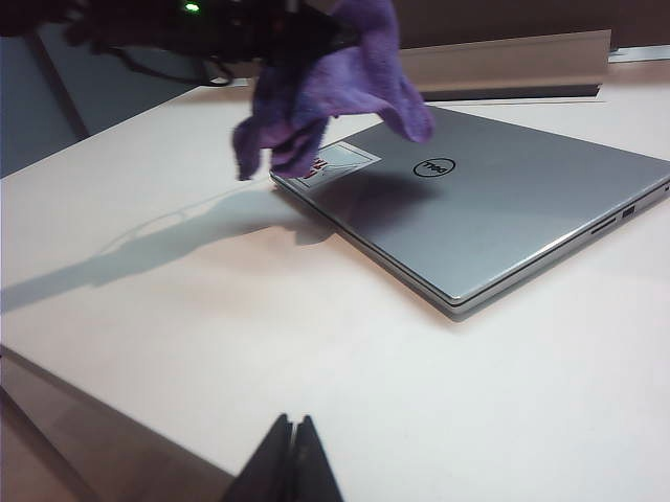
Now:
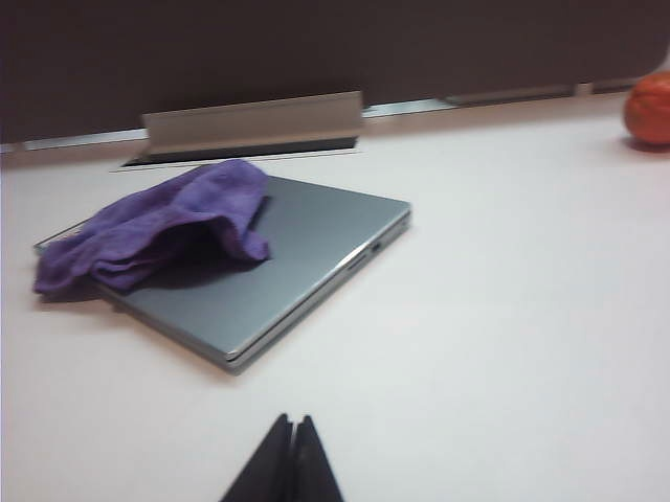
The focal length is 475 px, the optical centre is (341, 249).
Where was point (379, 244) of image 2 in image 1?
[633, 208]
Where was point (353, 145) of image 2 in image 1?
[595, 94]
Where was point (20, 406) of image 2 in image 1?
[258, 307]
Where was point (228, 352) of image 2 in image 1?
[453, 297]
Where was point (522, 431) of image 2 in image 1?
out of view
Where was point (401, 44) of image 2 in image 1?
out of view
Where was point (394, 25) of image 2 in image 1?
out of view
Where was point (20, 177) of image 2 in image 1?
hidden
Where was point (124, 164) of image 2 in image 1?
hidden
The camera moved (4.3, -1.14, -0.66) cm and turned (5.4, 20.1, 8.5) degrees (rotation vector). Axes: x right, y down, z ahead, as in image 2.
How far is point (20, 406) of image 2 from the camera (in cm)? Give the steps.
Match in image 1: (258, 307)
Lens distortion: small
Without the rotation = (258, 307) rotated by (-5.4, -20.1, -8.5) degrees = (79, 392)
Parallax in x = 79 - 20 = 59 px
Pixels from centre = 79 - 341 = -262 px
Depth = (focal length · move right - pixels from centre · move ahead) / parallax = (475 · 4.3 - (-262) · (-0.66)) / 59 = (2042.5 - 172.92) / 59 = 1869.58 / 59 = 31.7 cm
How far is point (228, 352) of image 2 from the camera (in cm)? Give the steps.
Match in image 1: (453, 297)
Lens distortion: small
Without the rotation = (453, 297) rotated by (-5.4, -20.1, -8.5) degrees = (294, 337)
Parallax in x = 294 - 228 = 66 px
Pixels from centre = 294 - 341 = -47 px
Depth = (focal length · move right - pixels from centre · move ahead) / parallax = (475 · 4.3 - (-47) · (-0.66)) / 66 = (2042.5 - 31.02) / 66 = 2011.48 / 66 = 30.5 cm
